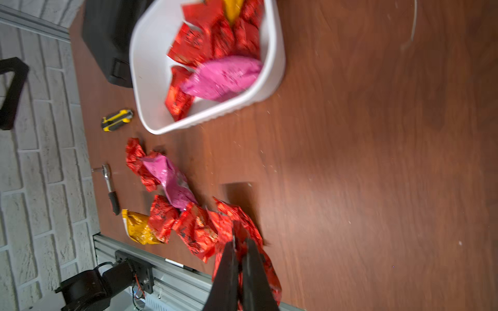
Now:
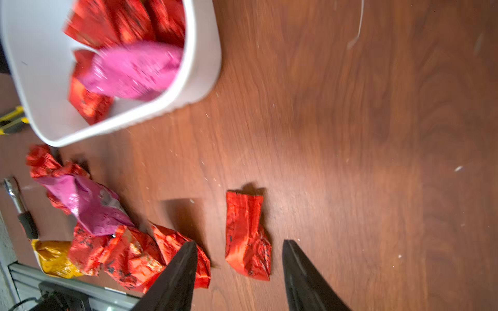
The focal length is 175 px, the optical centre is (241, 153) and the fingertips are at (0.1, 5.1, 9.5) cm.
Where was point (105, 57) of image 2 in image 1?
[203, 68]
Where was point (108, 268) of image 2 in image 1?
[180, 233]
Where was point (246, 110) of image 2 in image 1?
[303, 107]
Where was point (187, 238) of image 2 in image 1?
[246, 214]
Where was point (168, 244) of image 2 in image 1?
[229, 218]
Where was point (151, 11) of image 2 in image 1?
[235, 35]
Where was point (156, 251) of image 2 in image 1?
[216, 226]
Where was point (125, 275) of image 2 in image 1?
[192, 241]
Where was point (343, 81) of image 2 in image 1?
[396, 79]
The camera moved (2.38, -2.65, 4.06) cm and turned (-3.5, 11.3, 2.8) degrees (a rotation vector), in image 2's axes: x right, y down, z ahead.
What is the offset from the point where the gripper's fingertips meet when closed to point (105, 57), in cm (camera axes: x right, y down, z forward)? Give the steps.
In image 1: (203, 68)
Lens distortion: small
Without the rotation = (203, 68) rotated by (3.5, -11.3, -2.8) degrees = (158, 51)
Disparity in x = 158 − 105 = 53 px
Pixels from centre = 158 − 241 = -83 px
Depth = (focal length × move right − pixels from centre × move ahead) / disparity = (175 × 2.38 − (-83) × 4.06) / 53 = (416.5 − (-336.98)) / 53 = 753.48 / 53 = 14.2 cm
Right of the camera ≈ -11.0 cm
Down from the camera ≈ -7.2 cm
Offset = (right, down, depth) − fingertips = (-11.0, -7.2, 14.2) − (0.1, 5.1, 9.5) = (-11.1, -12.3, 4.7) cm
Would closing now pinch that exact spot? no
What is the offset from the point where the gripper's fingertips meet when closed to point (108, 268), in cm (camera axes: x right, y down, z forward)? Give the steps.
In image 1: (180, 233)
Lens distortion: small
Without the rotation = (180, 233) rotated by (3.5, -11.3, -2.8) degrees = (144, 231)
Disparity in y = 231 − 268 = -37 px
Pixels from centre = 231 − 153 = 78 px
Depth = (focal length × move down − pixels from centre × move ahead) / disparity = (175 × (-2.65) − 78 × 4.06) / (-37) = (-463.75 − 316.68) / (-37) = -780.43 / (-37) = 21.1 cm
Right of the camera ≈ -16.1 cm
Down from the camera ≈ 13.1 cm
Offset = (right, down, depth) − fingertips = (-16.1, 13.1, 21.1) − (0.1, 5.1, 9.5) = (-16.2, 8.0, 11.6) cm
Would closing now pinch that exact spot? no
